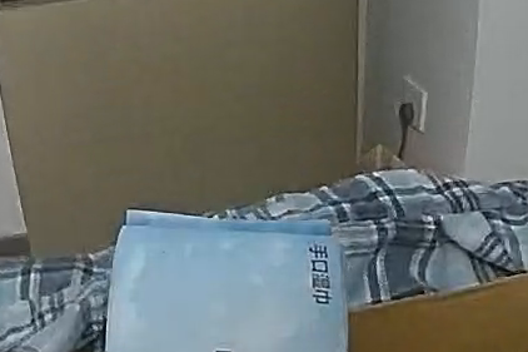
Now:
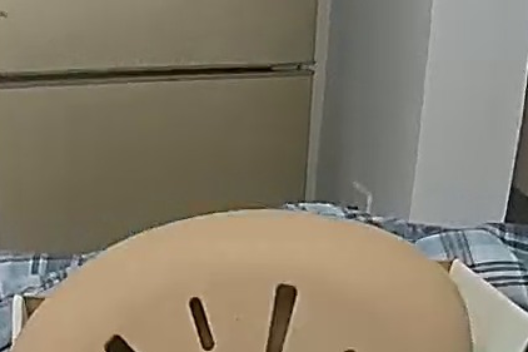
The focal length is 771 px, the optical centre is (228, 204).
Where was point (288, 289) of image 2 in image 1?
moved
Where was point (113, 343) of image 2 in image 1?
moved
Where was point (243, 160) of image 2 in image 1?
[286, 66]
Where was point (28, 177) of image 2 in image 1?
[45, 103]
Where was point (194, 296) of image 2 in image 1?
moved
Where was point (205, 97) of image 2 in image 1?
out of view
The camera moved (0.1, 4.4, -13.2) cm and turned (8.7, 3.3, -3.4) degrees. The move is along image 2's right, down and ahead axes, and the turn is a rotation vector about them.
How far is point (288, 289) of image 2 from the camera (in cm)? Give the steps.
Same point in image 1: it moved, so can't triangulate
Estimated depth ≈ 10.5 cm
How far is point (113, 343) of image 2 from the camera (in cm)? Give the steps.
Same point in image 1: it moved, so can't triangulate
Estimated depth ≈ 10.3 cm
